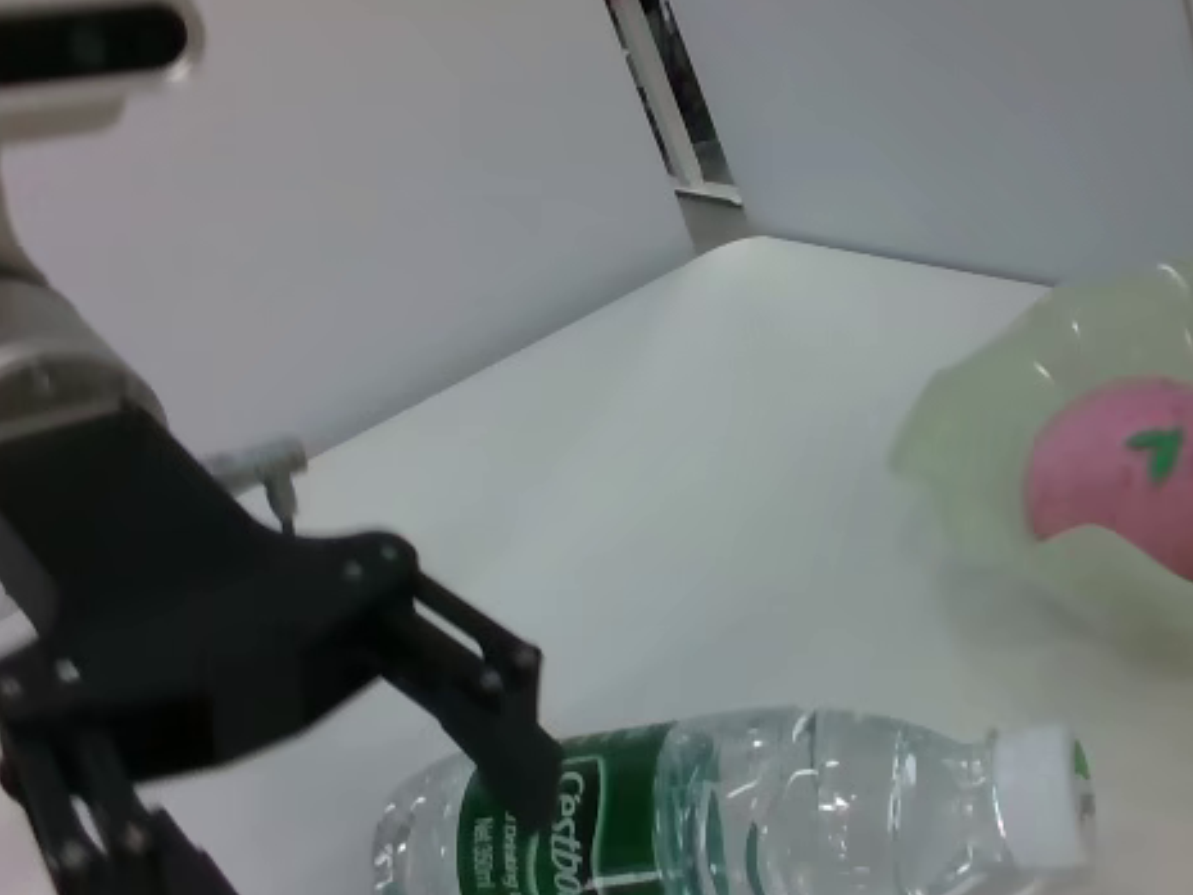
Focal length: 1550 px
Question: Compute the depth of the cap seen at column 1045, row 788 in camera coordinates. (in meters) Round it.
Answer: Depth: 0.35 meters.

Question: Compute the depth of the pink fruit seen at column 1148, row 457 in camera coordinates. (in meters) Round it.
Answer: Depth: 0.44 meters.

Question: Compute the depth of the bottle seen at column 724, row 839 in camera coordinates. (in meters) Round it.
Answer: Depth: 0.37 meters.

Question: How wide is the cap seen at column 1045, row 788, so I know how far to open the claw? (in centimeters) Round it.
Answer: I'd estimate 2 centimeters.

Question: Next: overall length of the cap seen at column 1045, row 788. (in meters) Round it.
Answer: I make the cap seen at column 1045, row 788 about 0.03 meters.

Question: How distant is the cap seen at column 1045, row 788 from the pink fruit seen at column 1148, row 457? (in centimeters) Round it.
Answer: ~13 centimeters

